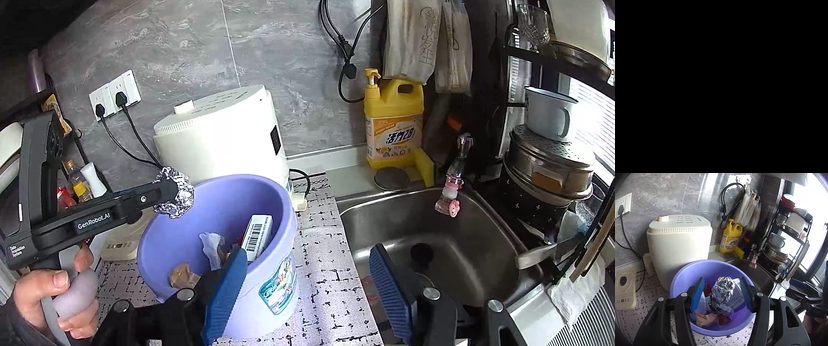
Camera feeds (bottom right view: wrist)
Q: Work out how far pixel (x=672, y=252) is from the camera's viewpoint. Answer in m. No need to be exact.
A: roughly 0.17 m
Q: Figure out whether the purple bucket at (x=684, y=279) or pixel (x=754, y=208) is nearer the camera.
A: the purple bucket at (x=684, y=279)
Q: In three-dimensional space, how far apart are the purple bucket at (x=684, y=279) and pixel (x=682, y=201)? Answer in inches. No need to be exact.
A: roughly 13 in
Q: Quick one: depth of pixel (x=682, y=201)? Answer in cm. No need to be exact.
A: roughly 27 cm
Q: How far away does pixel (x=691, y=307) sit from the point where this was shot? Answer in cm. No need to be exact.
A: roughly 6 cm
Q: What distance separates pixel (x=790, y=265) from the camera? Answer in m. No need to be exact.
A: roughly 0.54 m
